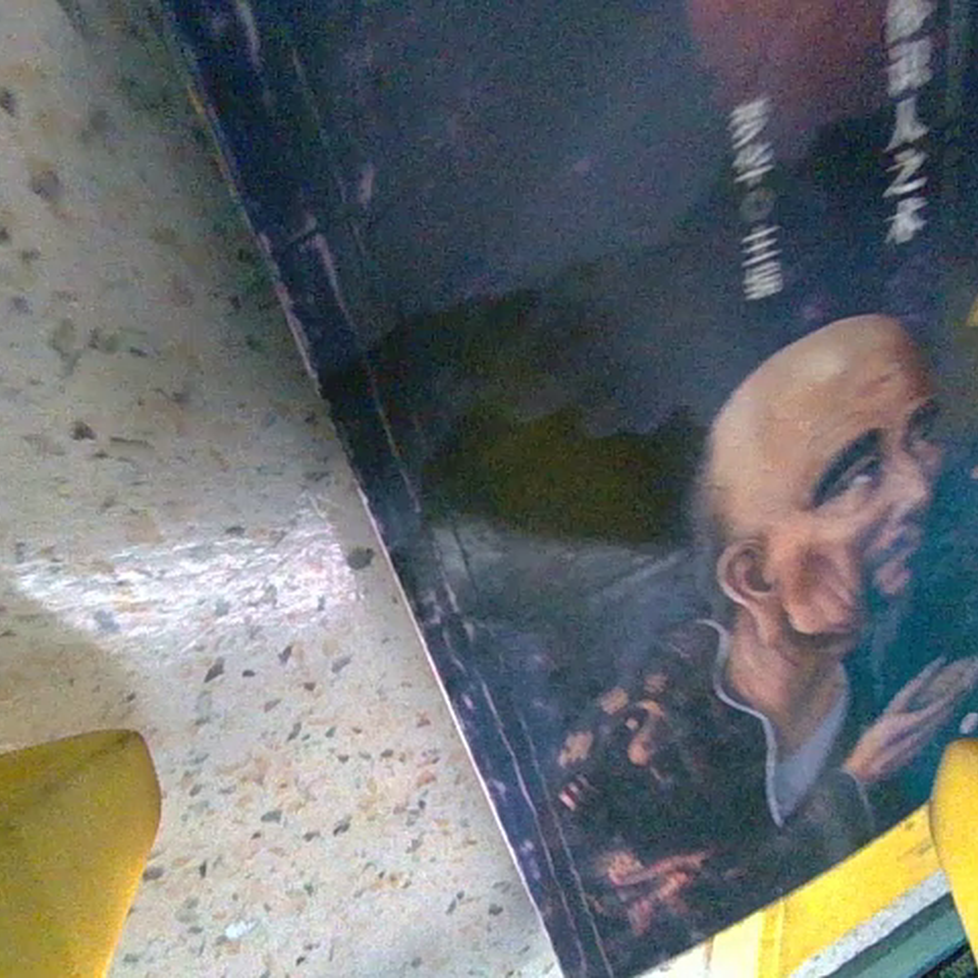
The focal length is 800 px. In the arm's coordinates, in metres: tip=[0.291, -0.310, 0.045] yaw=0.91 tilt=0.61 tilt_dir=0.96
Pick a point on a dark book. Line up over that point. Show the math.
Dark book: at (693, 306)
Going straight down, the gripper lands at: (472, 704)
Offset right in the picture ≈ 0.026 m
Offset up in the picture ≈ 0.051 m
Picture right, in the arm's axes = (cos(yaw), sin(yaw)) = (cos(0.91), sin(0.91)) = (0.614, 0.790)
Picture up, in the arm's axes = (-sin(yaw), cos(yaw)) = (-0.790, 0.614)
Move = offset right * picture right + offset up * picture up = 0.026 * (0.614, 0.790) + 0.051 * (-0.790, 0.614) = (-0.024, 0.052) m
Target = tip + move = (0.291, -0.310) + (-0.024, 0.052) = (0.267, -0.258) m
Distance to move = sqrt((-0.024)^2 + 0.052^2) = 0.057 m
Lined up before moving (within 0.02 m)? 0.057 >= 0.02, so no
